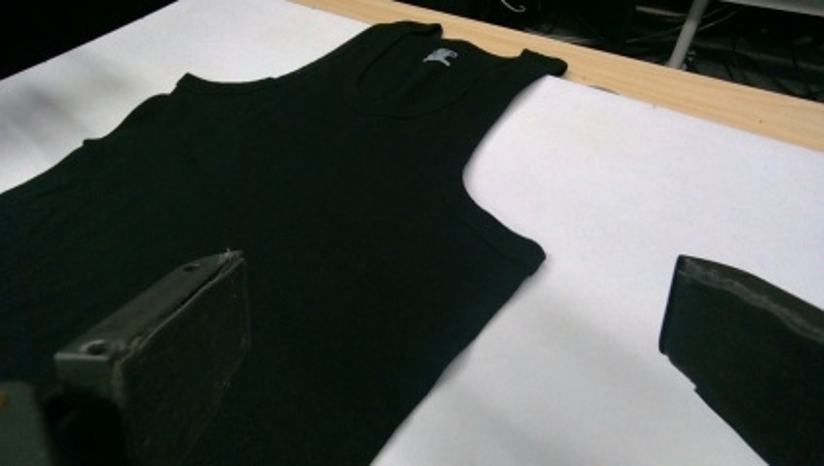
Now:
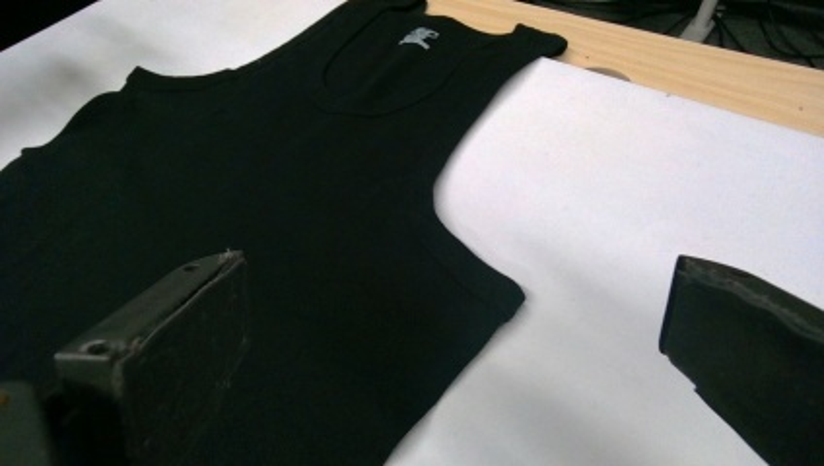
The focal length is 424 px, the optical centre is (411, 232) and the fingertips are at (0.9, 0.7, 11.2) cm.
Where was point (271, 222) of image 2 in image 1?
[321, 199]
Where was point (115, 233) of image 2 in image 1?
[178, 209]
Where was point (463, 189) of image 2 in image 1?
[488, 175]
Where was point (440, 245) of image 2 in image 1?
[472, 217]
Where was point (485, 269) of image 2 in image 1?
[512, 235]
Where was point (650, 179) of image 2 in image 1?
[642, 170]
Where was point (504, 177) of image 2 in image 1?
[522, 167]
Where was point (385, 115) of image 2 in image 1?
[416, 117]
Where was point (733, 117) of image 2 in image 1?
[707, 123]
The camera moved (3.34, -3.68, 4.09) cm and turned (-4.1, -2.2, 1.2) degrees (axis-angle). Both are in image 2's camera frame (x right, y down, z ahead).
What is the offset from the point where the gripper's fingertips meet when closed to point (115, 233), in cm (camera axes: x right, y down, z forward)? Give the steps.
Same point in image 1: (178, 209)
Lens distortion: small
Without the rotation = (178, 209) rotated by (4.1, 2.2, -1.2) degrees = (197, 184)
Shift in x = 197 - 115 = 82 px
Pixels from centre = 197 - 411 = -214 px
Depth = (focal length * move right - pixels from centre * move ahead) / shift = (424 * 3.34 - (-214) * 4.09) / 82 = (1416.16 - (-875.26)) / 82 = 2291.42 / 82 = 27.9 cm
Right of the camera: about -19.6 cm
Down from the camera: about 0.1 cm
Offset = (right, down, depth) - fingertips = (-19.6, 0.1, 27.9) - (0.9, 0.7, 11.2) = (-20.5, -0.6, 16.7) cm
Is that point where the fingertips would close? no
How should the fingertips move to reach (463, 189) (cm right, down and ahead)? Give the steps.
Same point in image 1: (488, 175)
Lens distortion: small
Without the rotation = (488, 175) rotated by (4.1, 2.2, -1.2) degrees = (504, 141)
Shift in y = 141 - 189 = -48 px
Pixels from centre = 141 - 232 = -91 px
Depth = (focal length * move down - pixels from centre * move ahead) / shift = (424 * (-3.68) - (-91) * 4.09) / (-48) = (-1560.32 - (-372.19)) / (-48) = -1188.13 / (-48) = 24.8 cm
Right of the camera = (x - centre x) * depth / focal length = (463 - 411) * 24.8 / 424 = 3.0 cm
Down from the camera = (y - centre y) * depth / focal length = (189 - 232) * 24.8 / 424 = -2.5 cm
Offset = (right, down, depth) - fingertips = (3.0, -2.5, 24.8) - (0.9, 0.7, 11.2) = (2.1, -3.2, 13.6) cm
Is that point where the fingertips would close? no
